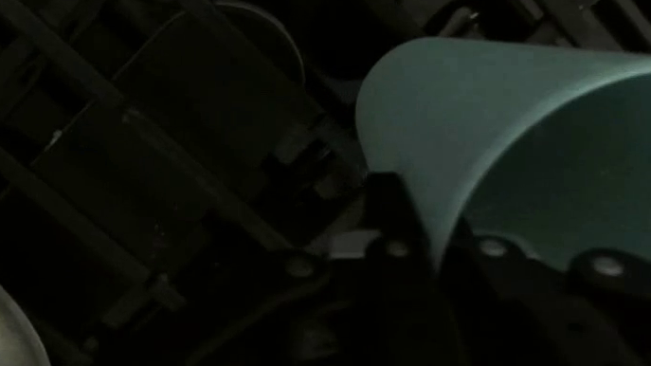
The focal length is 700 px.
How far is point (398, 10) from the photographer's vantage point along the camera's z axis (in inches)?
11.04

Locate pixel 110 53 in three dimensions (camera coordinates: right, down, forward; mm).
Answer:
(-101, -61, 316)

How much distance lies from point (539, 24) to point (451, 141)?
0.171 m

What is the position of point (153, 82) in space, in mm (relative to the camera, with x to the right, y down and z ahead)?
(-79, -46, 314)

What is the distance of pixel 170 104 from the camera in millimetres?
318

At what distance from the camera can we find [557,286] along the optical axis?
117mm

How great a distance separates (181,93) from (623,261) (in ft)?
0.762

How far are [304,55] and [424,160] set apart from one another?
189 millimetres

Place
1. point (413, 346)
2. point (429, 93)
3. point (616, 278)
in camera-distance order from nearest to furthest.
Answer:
point (413, 346) → point (616, 278) → point (429, 93)

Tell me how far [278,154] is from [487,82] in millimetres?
184

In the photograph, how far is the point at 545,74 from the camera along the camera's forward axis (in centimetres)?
14.5

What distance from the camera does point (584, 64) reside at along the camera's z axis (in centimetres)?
14.5

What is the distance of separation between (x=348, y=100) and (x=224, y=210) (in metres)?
0.087

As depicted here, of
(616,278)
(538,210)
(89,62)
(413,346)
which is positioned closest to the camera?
(413,346)

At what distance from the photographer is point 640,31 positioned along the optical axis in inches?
13.04

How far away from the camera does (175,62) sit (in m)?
0.311

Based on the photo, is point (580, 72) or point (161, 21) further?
point (161, 21)

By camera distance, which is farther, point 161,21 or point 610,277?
point 161,21

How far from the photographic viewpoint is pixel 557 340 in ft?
0.321

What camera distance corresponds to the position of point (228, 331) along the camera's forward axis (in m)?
0.103

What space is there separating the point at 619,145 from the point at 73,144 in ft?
0.759

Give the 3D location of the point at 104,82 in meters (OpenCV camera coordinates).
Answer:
(-0.088, -0.040, 0.271)

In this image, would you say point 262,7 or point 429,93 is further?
point 262,7
